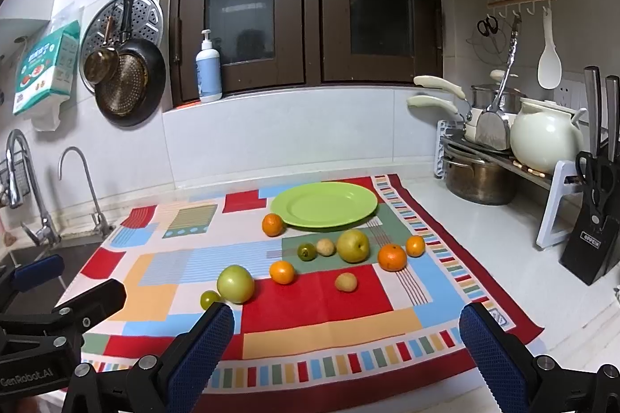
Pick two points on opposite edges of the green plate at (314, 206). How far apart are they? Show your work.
Real span ≈ 22.0 cm
Opposite edges: (271, 205), (376, 205)
Span in pixels = 376 − 271 = 105 px
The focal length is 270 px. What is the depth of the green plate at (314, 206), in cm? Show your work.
Depth = focal length × real span / span in pixels = 270 × 22.0 / 105 = 56.6 cm
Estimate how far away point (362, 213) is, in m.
0.53
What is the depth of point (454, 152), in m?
0.60
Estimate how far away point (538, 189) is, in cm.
59.1
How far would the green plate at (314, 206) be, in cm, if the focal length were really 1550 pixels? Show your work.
Depth = focal length × real span / span in pixels = 1550 × 22.0 / 105 = 324.8 cm
